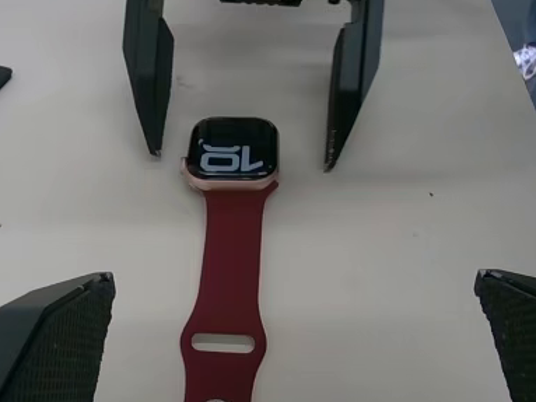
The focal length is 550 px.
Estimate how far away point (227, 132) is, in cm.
22.8
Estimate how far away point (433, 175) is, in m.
0.211
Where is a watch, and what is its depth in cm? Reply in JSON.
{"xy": [230, 165], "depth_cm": 21.8}
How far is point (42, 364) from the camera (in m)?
0.070
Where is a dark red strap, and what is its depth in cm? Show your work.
Position in the image: (226, 310)
Endpoints: (191, 315), (260, 319)
Apparent size = sqrt((260 - 191)^2 + (319 - 315)^2) = 69 px
Actual size: about 2.5 cm
Distance = focal length * actual size / apparent size = 550 * 2.5 / 69 = 19.9 cm
